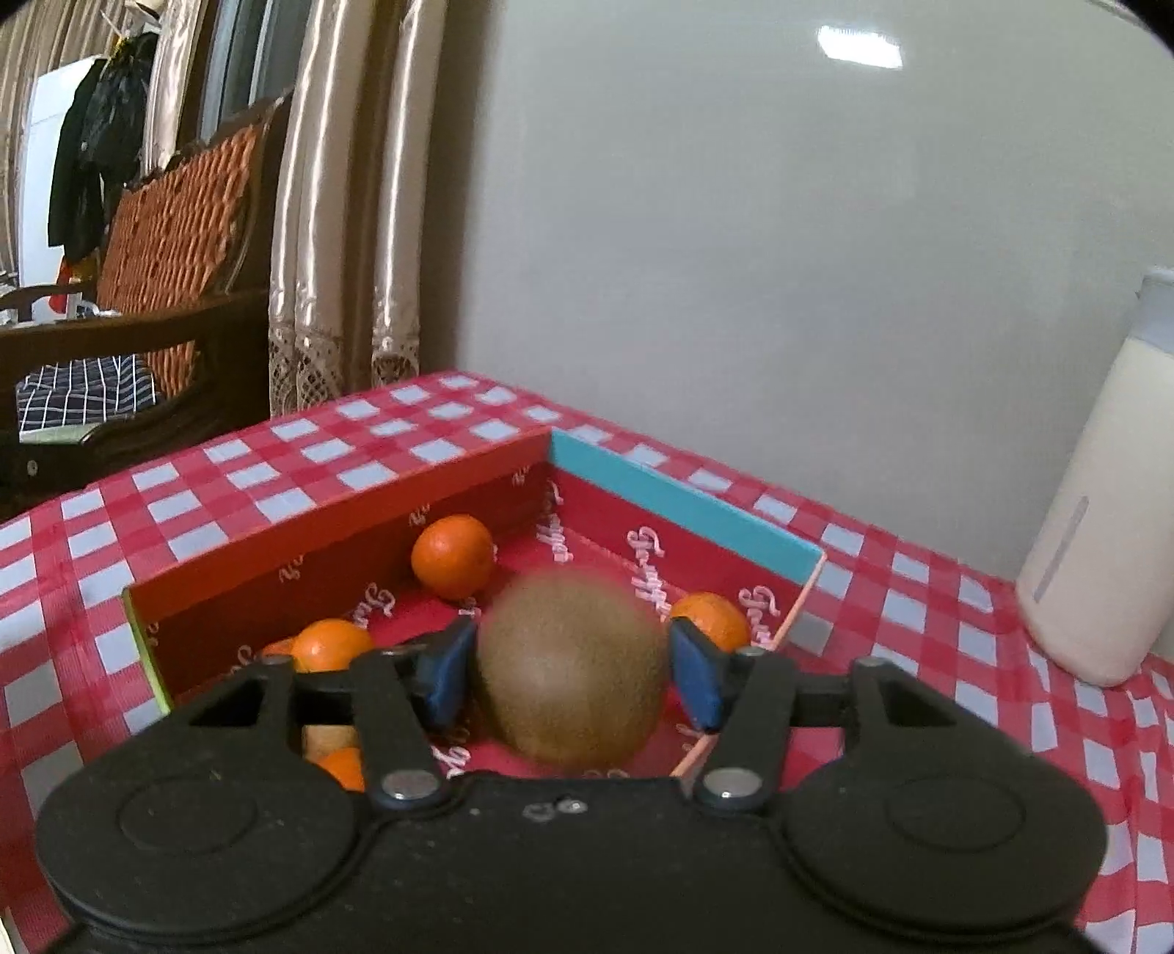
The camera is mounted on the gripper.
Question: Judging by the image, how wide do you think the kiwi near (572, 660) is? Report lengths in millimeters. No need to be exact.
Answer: 42 mm

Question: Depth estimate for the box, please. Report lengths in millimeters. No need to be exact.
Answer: 311 mm

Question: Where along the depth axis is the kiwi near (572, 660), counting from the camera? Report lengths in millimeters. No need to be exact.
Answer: 106 mm

